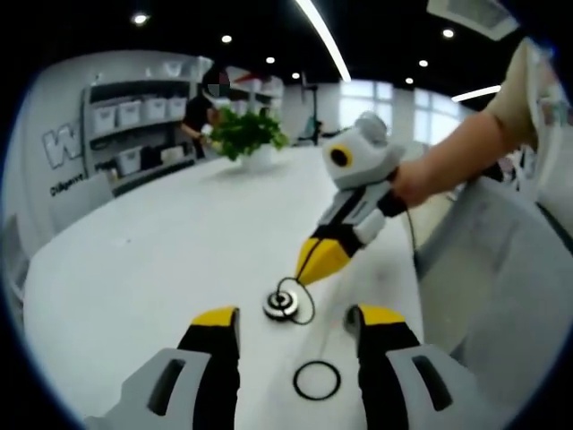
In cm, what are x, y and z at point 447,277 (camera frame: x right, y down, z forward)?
(25.4, 9.5, 22.9)

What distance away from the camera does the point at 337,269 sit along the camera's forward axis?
165mm

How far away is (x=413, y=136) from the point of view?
3832mm

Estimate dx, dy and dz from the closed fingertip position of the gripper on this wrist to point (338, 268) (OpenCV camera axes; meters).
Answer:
(0.037, -0.015, 0.050)

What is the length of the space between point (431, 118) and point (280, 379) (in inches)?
220.10

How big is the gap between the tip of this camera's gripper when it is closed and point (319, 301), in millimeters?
120

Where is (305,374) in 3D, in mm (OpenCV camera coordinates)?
(11, 148, 139)

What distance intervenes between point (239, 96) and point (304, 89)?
6.216 ft

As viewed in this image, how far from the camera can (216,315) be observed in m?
0.09

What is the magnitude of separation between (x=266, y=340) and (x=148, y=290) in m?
0.20

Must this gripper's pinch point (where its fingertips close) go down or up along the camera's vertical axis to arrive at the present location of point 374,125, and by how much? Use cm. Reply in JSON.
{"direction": "up", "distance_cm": 16.0}

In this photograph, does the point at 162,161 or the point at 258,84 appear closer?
the point at 162,161

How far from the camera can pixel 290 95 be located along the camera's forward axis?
14.268 ft

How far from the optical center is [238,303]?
22.0 cm

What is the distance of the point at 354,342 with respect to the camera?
167mm

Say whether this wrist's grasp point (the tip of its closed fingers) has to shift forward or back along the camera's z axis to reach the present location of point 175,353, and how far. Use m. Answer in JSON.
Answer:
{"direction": "back", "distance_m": 0.063}

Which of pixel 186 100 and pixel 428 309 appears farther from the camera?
pixel 186 100

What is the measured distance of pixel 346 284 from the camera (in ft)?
0.81

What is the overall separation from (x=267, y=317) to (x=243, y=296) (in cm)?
4.7

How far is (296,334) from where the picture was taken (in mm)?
182

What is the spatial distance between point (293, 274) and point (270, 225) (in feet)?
0.51

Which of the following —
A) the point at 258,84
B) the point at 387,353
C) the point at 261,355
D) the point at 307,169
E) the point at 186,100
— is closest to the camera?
the point at 387,353

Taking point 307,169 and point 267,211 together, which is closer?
point 267,211

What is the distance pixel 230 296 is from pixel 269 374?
11.9cm

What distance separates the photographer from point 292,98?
14.384 feet

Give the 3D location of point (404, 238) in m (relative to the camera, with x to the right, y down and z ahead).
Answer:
(0.227, 0.039, 0.344)

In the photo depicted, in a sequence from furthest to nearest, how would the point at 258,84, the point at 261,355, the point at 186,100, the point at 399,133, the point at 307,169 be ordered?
1. the point at 399,133
2. the point at 258,84
3. the point at 186,100
4. the point at 307,169
5. the point at 261,355
